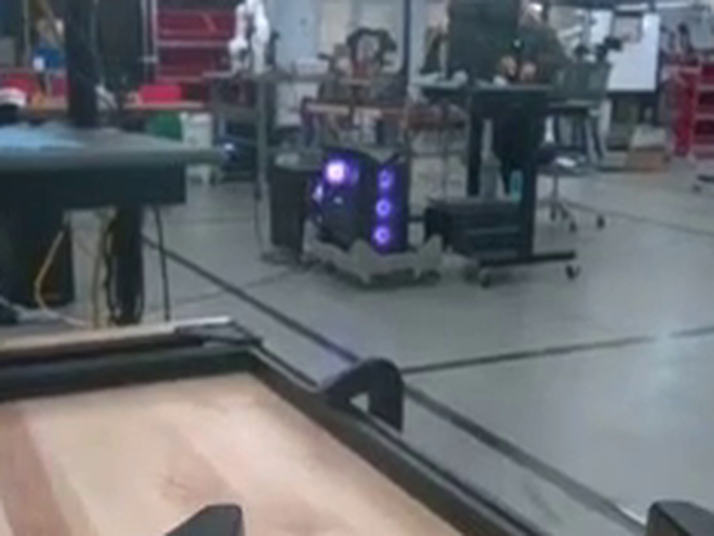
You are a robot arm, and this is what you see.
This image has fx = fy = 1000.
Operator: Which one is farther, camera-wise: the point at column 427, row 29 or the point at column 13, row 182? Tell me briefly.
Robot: The point at column 427, row 29.
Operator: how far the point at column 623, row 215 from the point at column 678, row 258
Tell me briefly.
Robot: 0.84m
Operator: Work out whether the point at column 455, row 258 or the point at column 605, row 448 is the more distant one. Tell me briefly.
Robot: I think the point at column 455, row 258.
